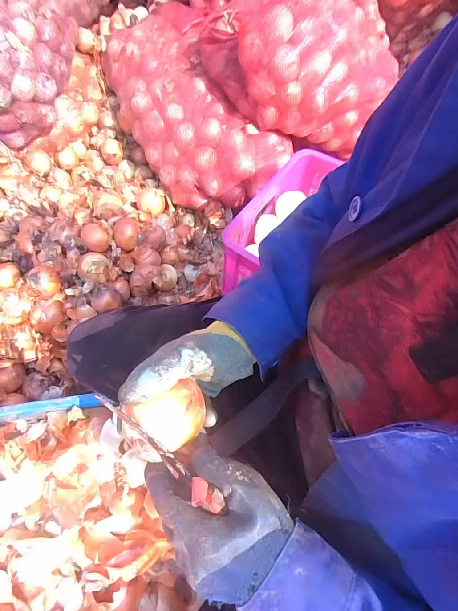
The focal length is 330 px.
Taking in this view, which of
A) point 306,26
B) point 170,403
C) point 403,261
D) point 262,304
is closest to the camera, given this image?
point 403,261

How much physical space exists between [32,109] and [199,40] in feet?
1.674

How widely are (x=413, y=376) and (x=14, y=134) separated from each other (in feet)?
3.483

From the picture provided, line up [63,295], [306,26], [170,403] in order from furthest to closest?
[306,26], [63,295], [170,403]

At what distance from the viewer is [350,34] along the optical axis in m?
0.908

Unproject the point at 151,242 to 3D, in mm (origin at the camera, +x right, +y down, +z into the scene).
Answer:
(-212, -162, 880)

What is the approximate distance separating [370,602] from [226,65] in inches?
43.46

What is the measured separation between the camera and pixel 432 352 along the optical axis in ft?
0.649

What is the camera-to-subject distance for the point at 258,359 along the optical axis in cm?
33.1

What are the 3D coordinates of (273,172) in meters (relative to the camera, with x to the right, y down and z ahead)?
(0.114, -0.364, 0.975)

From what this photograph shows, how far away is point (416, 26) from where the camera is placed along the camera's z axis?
5.668 ft

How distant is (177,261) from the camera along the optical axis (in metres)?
0.948

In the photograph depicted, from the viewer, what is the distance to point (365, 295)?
0.245 meters

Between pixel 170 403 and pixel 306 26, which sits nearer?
pixel 170 403

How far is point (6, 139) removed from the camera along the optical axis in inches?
34.01

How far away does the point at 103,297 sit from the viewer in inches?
29.72

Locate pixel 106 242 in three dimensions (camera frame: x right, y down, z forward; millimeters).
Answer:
(-315, -155, 824)

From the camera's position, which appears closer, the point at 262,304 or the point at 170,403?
the point at 170,403

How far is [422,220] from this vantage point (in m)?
0.216

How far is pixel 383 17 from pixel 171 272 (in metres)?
1.462

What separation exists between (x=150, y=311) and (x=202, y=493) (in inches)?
11.10

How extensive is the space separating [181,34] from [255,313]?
1064mm

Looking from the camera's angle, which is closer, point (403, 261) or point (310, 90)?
point (403, 261)
